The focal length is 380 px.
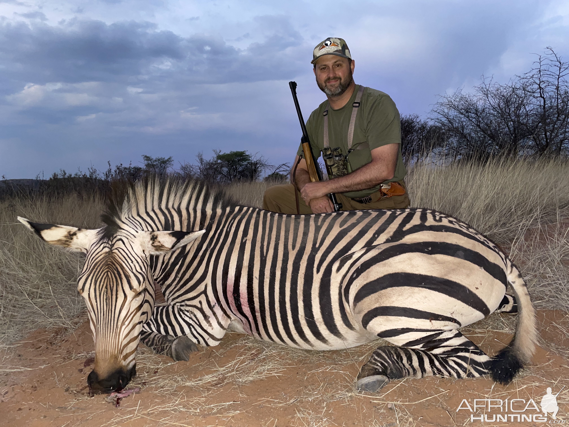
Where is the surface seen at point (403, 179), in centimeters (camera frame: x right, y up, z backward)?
(149, 42, -475)

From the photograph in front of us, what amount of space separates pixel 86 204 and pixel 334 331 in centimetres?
726

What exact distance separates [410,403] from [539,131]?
14.5 meters

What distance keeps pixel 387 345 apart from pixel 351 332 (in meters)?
0.31

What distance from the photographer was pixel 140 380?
283 centimetres

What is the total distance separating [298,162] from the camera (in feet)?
15.8

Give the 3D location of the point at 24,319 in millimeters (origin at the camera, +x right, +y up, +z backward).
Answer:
(-2833, -1156, -4125)

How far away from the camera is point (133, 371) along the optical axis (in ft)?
7.95

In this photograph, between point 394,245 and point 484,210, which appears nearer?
point 394,245

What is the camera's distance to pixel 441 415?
7.38 feet

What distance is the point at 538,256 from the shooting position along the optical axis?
14.7 ft

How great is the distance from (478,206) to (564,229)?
49.1 inches

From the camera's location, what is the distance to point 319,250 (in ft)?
8.75

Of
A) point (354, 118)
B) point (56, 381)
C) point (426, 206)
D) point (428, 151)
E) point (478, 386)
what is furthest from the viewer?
point (428, 151)

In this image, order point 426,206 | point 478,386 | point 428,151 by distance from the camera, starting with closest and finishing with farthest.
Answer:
point 478,386, point 426,206, point 428,151

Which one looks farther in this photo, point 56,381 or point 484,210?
point 484,210

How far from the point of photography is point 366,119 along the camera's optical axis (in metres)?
4.08

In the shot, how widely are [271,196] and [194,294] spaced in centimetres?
226

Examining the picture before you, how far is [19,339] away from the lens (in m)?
3.75

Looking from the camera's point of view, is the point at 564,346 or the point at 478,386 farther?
the point at 564,346

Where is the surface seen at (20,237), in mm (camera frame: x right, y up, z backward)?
(-4032, -374, -5793)

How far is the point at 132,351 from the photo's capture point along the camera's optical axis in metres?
2.39

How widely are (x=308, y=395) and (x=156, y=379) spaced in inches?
45.6
